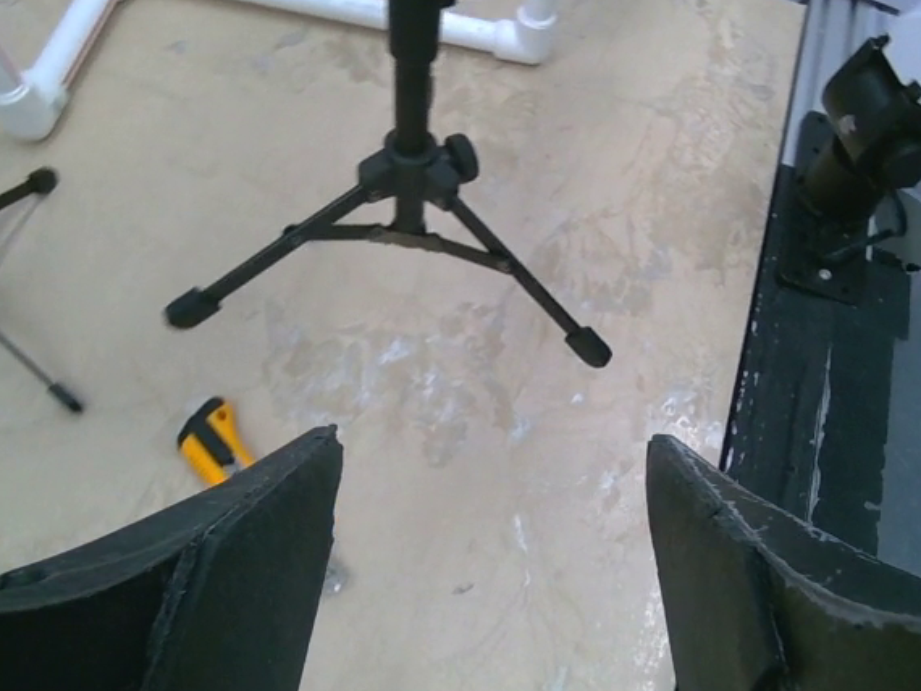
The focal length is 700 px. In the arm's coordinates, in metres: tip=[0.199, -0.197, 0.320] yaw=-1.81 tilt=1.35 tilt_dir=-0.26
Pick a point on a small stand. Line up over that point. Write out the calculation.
Small stand: at (417, 170)
Where the gripper would land: (460, 619)
Error right in the image ≈ -0.030 m
Error up in the image ≈ 0.145 m
Image right, in the arm's axes = (cos(yaw), sin(yaw)) = (cos(-1.81), sin(-1.81)) = (-0.237, -0.972)
Image up, in the arm's axes = (-sin(yaw), cos(yaw)) = (0.972, -0.237)
Move = error right · image right + error up · image up = -0.030 · (-0.237, -0.972) + 0.145 · (0.972, -0.237) = (0.148, -0.005) m
Target = tip + move = (0.199, -0.197) + (0.148, -0.005) = (0.347, -0.202) m
Length of the move = √(0.148² + (-0.005)²) = 0.148 m
Lined up before moving (within 0.02 m)? 0.148 ≥ 0.02, so no
